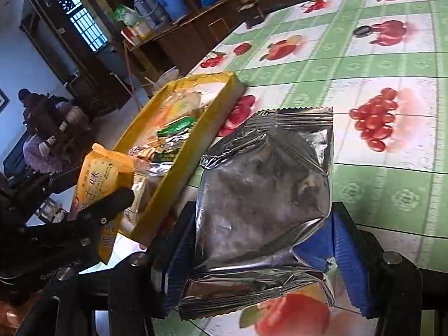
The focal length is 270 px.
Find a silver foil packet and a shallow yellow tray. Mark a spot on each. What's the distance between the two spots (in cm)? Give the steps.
Silver foil packet: at (264, 192), depth ≈ 11.2 cm
Shallow yellow tray: at (207, 126), depth ≈ 36.0 cm
Difference in the image plane ≈ 8.7 cm
Depth difference = 36.0 − 11.2 = 24.8 cm
Distance = √(difference in the image plane² + depth difference²) = √(8.7² + 24.8²) = 26.3 cm
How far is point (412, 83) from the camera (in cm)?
27.1
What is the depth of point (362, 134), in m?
0.26
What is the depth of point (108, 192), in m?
0.19
